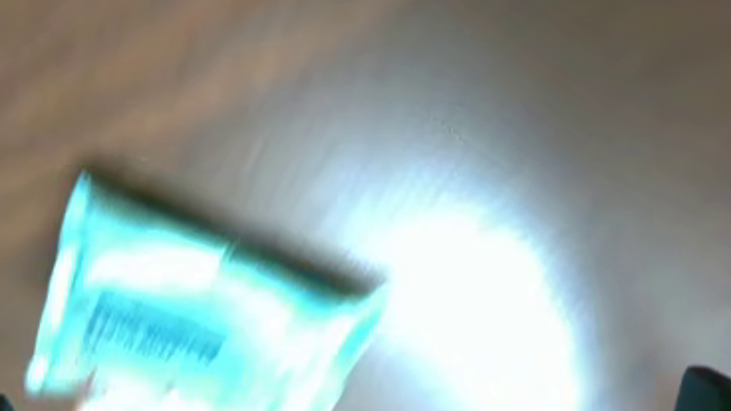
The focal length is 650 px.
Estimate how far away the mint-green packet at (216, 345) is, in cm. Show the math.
Actual size ≈ 13.4 cm
Endpoints: (50, 280), (338, 394)
Size in pixels = √((338 − 50)² + (394 − 280)²) = 310 px
Distance from the camera = focal length × actual size / size in pixels = 650 × 13.4 / 310 = 28.1 cm
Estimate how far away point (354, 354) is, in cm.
28.3
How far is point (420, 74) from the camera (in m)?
0.23
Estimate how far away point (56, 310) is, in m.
0.27
